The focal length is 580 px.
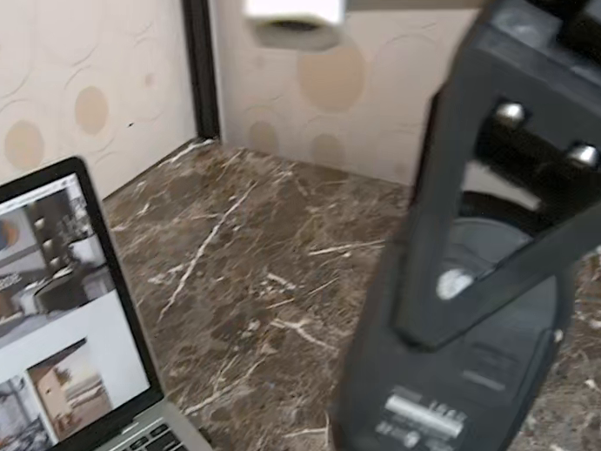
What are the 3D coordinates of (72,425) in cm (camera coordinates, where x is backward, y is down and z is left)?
(-42.3, 14.7, 17.9)

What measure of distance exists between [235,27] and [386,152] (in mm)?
278

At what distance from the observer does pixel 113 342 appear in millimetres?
436

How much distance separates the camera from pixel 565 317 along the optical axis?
0.18 m

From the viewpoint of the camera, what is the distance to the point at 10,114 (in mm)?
675

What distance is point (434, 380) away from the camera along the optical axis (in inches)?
7.22

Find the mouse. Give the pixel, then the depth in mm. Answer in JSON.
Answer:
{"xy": [436, 412], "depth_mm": 183}

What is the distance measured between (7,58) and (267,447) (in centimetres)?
51.1

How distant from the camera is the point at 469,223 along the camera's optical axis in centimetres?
18.7

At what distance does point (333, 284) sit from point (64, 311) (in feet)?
0.95

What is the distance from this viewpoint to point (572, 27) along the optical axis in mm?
165

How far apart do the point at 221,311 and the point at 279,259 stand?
102 millimetres

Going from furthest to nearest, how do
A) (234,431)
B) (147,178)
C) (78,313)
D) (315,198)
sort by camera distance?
(147,178), (315,198), (234,431), (78,313)

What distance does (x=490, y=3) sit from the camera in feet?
0.56

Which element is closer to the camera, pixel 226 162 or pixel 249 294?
pixel 249 294

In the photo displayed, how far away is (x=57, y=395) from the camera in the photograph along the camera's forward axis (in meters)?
0.41

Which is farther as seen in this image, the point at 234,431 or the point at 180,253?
the point at 180,253

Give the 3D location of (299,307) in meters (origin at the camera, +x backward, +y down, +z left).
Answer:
(-0.588, 0.080, 0.004)
